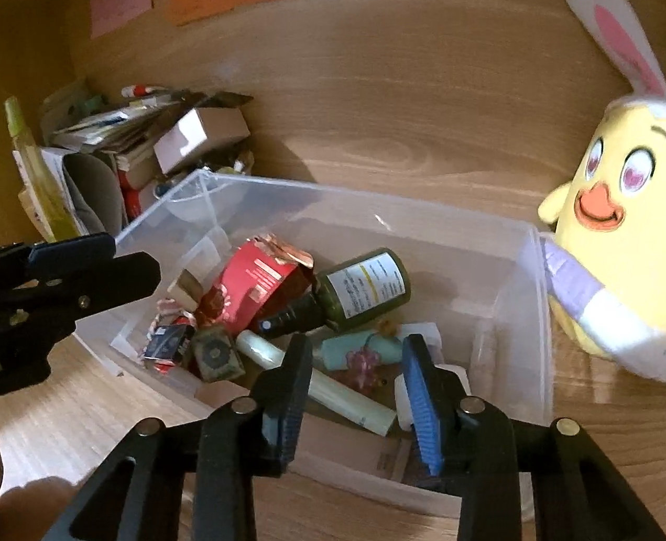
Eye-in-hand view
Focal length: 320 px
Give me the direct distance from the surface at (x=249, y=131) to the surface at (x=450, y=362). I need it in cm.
29.1 centimeters or so.

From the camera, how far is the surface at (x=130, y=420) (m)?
The camera is 0.173 meters from the surface at (x=130, y=420).

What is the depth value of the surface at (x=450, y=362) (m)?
The surface at (x=450, y=362) sits about 0.189 meters away.

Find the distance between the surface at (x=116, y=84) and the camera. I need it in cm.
Close to 32.5 centimeters.

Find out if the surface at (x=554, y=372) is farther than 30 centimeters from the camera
No

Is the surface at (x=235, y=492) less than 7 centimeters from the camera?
Yes

